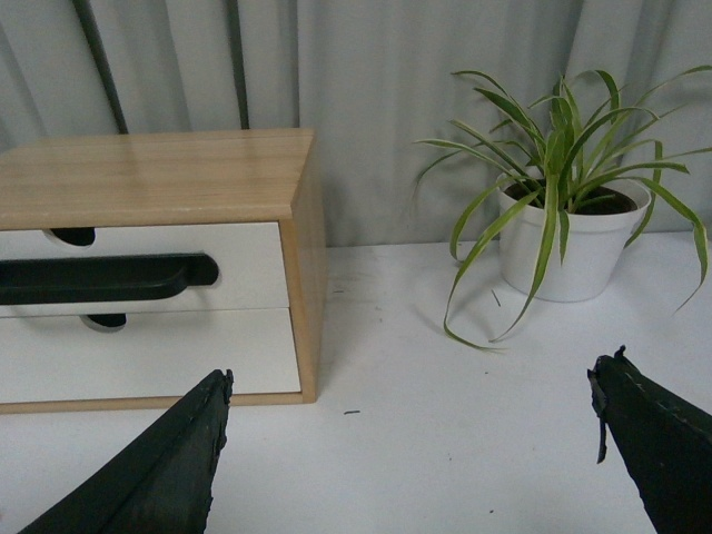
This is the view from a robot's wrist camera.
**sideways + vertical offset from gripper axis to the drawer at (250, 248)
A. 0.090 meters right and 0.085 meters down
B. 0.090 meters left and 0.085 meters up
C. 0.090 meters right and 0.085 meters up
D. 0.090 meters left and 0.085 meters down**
D

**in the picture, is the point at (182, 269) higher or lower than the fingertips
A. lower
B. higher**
B

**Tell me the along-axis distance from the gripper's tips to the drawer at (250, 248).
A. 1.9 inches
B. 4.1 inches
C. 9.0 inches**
C

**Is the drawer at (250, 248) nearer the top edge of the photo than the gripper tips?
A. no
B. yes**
B

